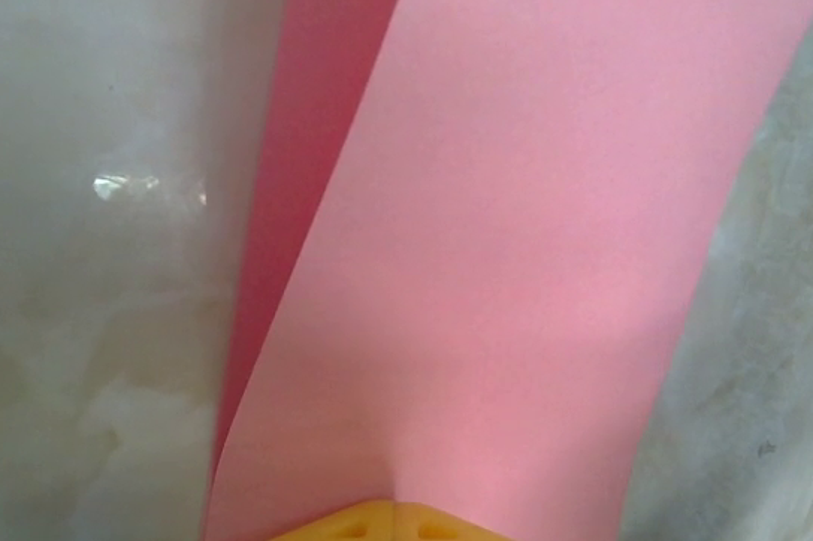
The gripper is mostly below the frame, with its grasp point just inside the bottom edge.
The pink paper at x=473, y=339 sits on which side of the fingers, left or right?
right
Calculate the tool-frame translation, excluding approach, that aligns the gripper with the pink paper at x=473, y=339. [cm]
right 1.3; up 2.7
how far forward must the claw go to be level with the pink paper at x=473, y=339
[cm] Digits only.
1.5
